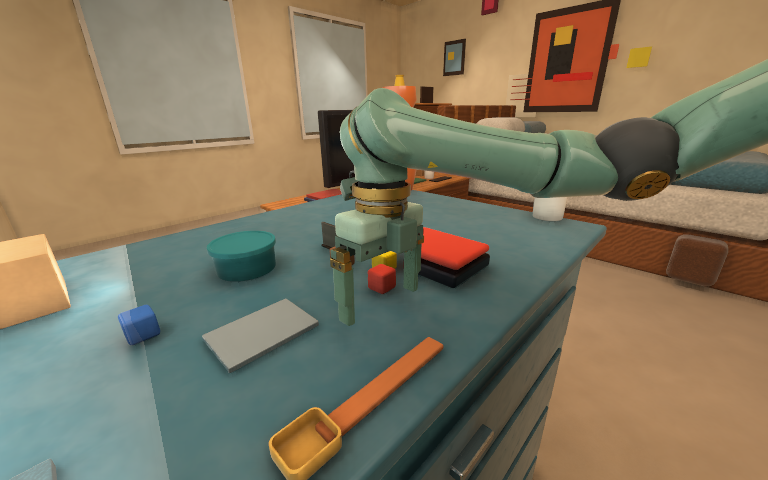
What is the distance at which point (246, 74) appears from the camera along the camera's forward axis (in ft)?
12.482

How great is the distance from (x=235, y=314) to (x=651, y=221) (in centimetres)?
284.9

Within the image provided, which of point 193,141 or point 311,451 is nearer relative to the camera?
point 311,451

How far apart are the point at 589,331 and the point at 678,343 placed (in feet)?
1.351

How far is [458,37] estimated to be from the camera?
468.4cm

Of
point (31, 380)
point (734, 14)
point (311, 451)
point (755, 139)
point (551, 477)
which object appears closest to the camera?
point (311, 451)

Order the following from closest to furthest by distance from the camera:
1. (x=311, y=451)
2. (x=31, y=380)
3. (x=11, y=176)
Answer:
(x=311, y=451) < (x=31, y=380) < (x=11, y=176)

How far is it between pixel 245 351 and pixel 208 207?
158.01 inches

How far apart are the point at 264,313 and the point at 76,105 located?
3743 millimetres

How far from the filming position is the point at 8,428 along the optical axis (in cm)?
30.1

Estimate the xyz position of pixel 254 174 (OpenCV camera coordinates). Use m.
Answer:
(-1.661, -0.840, 4.164)

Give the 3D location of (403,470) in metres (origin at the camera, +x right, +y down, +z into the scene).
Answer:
(0.022, 0.265, 0.373)

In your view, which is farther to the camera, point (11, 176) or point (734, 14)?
point (734, 14)

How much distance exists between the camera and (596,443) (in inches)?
46.94

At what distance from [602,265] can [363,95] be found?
404.7 cm

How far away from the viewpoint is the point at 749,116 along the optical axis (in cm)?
29.7

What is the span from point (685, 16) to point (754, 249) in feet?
8.336

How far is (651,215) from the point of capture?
90.91 inches

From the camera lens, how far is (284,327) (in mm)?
423

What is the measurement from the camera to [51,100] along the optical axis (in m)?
2.756

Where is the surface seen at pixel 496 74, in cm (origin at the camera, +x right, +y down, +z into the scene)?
(154.5, -227.3, 445.9)

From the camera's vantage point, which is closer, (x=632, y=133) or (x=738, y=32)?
(x=632, y=133)

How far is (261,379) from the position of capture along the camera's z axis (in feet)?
1.152
